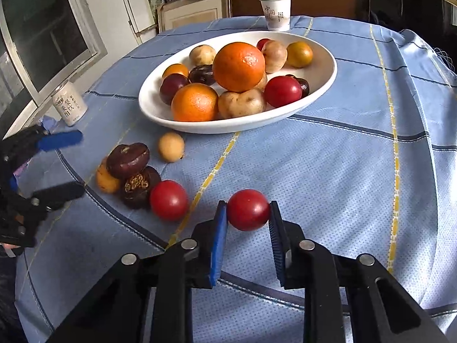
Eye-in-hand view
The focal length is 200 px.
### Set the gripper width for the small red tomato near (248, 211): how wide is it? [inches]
1.0 in

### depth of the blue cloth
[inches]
6.4 in

